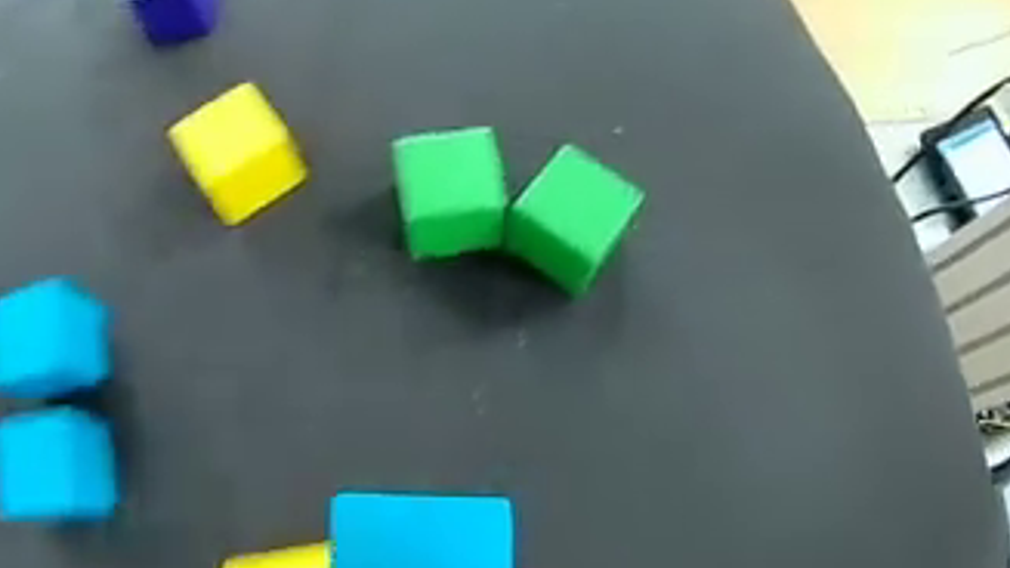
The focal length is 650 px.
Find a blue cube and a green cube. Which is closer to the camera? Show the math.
Blue cube: at (424, 563), depth ≈ 10.3 cm
Green cube: at (576, 214), depth ≈ 18.9 cm
Depths: 10.3 < 18.9
Closer to the camera: blue cube
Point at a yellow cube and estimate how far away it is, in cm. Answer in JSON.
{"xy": [239, 152], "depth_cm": 20.0}
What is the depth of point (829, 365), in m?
0.204
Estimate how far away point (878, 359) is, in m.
0.204
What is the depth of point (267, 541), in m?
0.196
